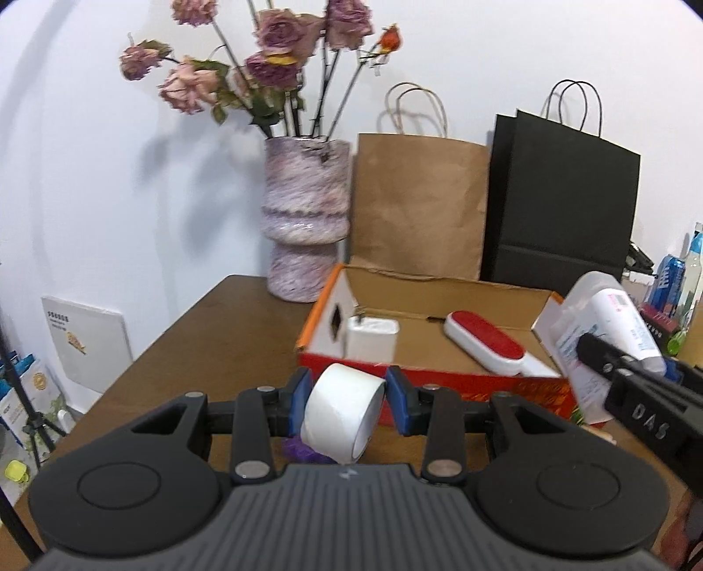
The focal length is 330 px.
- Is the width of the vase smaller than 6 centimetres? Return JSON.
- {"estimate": false}
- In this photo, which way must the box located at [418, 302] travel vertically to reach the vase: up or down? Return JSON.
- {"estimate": "up"}
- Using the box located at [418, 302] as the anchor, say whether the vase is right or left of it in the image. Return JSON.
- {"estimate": "left"}
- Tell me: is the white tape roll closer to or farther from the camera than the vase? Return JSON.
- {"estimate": "closer"}
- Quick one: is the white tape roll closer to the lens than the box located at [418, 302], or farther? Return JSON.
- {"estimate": "closer"}
